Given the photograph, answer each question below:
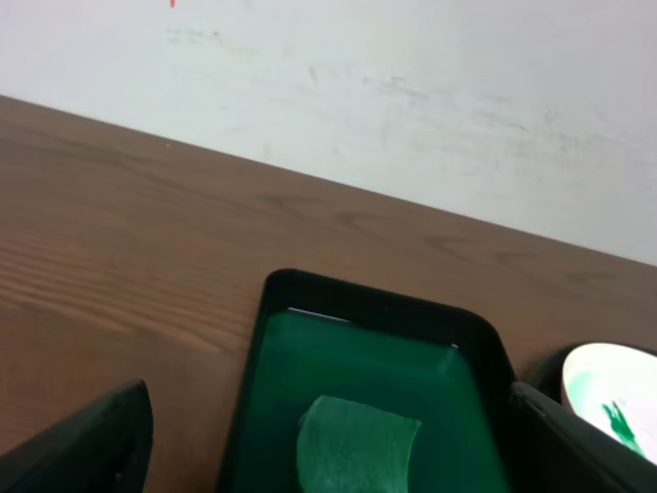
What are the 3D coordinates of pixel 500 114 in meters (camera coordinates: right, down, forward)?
(0.216, -0.167, 0.560)

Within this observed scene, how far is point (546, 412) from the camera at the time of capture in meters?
0.077

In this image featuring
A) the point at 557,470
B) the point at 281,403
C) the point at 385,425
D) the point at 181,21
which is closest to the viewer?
the point at 557,470

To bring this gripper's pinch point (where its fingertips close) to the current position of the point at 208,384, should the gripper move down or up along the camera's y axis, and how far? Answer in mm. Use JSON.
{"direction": "down", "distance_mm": 56}

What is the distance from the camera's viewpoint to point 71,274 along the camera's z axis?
337 millimetres

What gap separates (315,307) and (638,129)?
19.58 inches

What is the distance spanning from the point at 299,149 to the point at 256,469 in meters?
0.425

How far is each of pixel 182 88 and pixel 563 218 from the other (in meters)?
0.545

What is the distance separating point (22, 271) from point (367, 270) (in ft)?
0.969

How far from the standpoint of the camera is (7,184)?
1.351 ft

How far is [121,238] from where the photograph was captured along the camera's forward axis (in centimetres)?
39.0

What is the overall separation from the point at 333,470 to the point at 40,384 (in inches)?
6.95

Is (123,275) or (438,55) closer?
(123,275)

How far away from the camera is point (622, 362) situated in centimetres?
39.8

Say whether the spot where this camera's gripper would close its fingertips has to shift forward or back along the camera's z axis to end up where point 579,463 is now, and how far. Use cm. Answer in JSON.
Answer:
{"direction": "back", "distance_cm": 2.9}

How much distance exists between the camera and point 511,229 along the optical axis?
0.645 m

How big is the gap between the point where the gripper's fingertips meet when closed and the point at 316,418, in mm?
169

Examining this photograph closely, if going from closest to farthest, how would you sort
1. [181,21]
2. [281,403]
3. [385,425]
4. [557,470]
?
1. [557,470]
2. [385,425]
3. [281,403]
4. [181,21]

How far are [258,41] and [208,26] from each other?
0.194 feet

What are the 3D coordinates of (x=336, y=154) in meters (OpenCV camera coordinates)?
(0.010, -0.122, 0.590)

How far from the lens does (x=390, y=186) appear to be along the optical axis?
0.612m

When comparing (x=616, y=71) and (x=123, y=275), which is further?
(x=616, y=71)

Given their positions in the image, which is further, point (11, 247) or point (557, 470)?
point (11, 247)

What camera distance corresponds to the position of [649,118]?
0.560m

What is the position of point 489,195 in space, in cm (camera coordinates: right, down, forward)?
(22.2, -7.1, 61.6)

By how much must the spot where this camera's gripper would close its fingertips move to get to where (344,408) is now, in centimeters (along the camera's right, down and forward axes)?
(1.1, 6.1, 16.4)

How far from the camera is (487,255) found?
553mm
